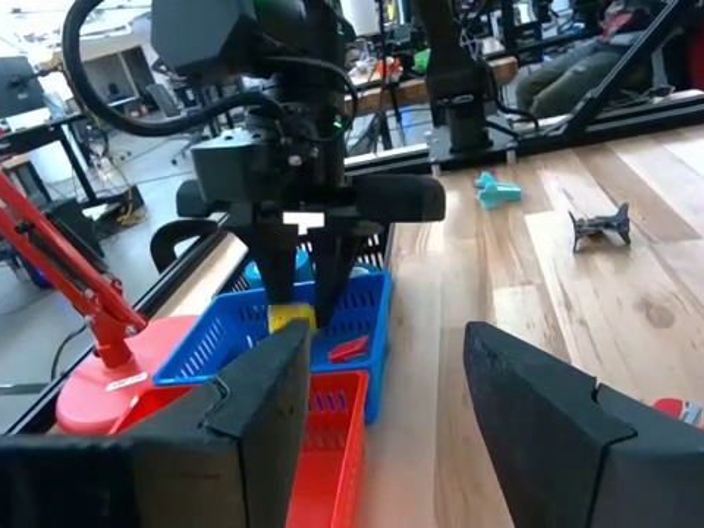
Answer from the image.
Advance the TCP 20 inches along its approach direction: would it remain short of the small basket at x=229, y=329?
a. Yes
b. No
b
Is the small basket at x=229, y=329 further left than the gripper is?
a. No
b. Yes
b
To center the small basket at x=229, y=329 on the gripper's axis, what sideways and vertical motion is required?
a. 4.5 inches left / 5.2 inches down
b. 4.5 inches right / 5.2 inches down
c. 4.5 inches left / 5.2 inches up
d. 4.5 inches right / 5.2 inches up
a
